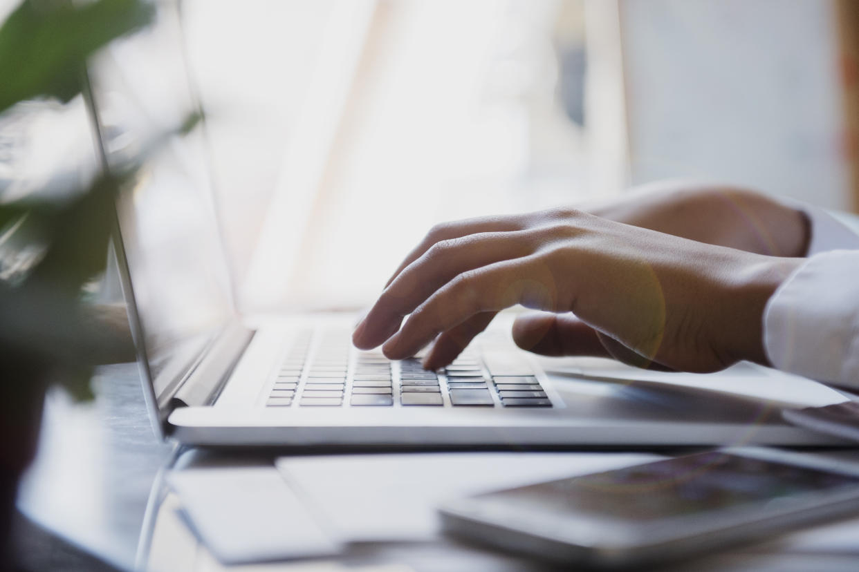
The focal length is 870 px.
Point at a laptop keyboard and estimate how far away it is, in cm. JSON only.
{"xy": [397, 379], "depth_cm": 38.7}
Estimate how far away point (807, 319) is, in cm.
32.8
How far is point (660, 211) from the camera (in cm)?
51.3
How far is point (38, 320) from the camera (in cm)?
22.9
